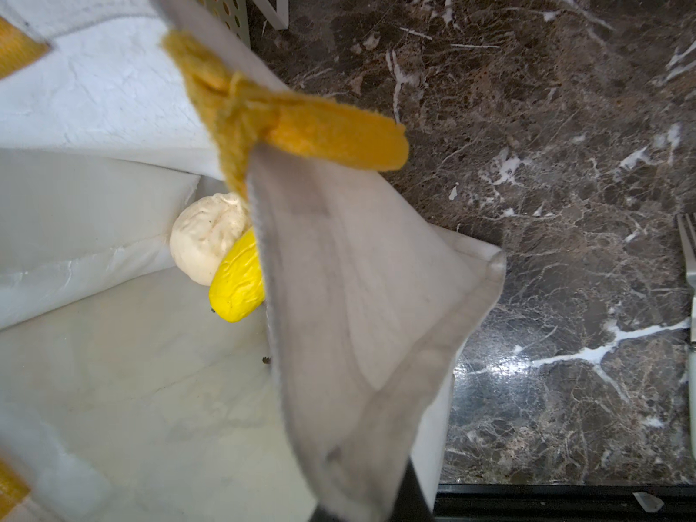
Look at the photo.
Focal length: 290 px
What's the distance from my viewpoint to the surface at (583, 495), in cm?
Roughly 23.9 centimeters from the viewpoint.
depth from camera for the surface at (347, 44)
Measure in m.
That's 0.270 meters.
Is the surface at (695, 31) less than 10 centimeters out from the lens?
no
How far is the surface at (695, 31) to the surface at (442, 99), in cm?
That's roughly 18.2 centimeters.
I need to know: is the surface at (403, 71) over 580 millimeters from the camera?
no
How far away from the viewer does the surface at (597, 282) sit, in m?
Somewhere near 0.223 meters.
